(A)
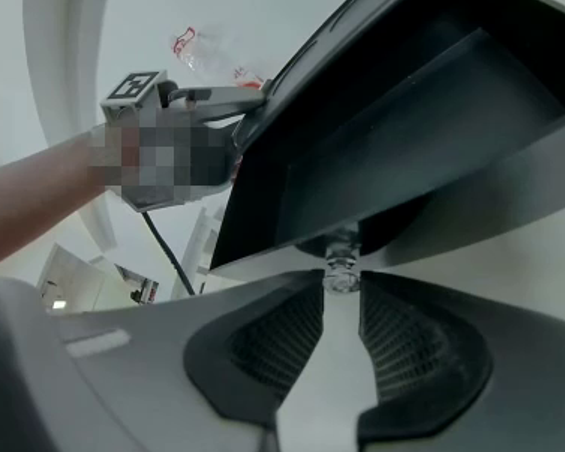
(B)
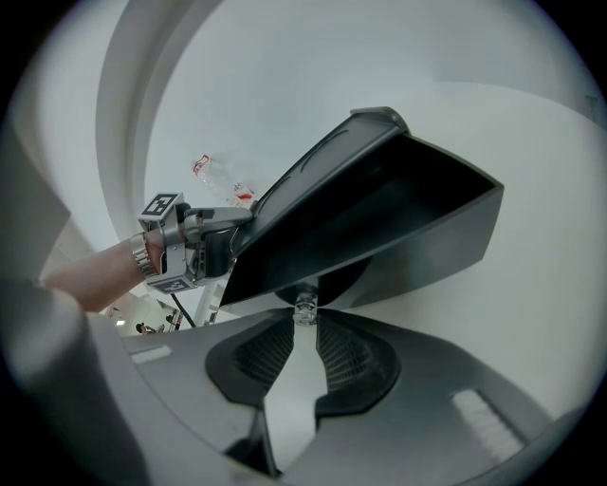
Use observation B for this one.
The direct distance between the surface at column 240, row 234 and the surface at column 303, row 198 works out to 13.0 cm.
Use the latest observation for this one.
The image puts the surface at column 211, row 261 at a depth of 21.0 cm.
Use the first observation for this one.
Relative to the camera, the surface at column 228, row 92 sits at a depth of 22.1 cm.
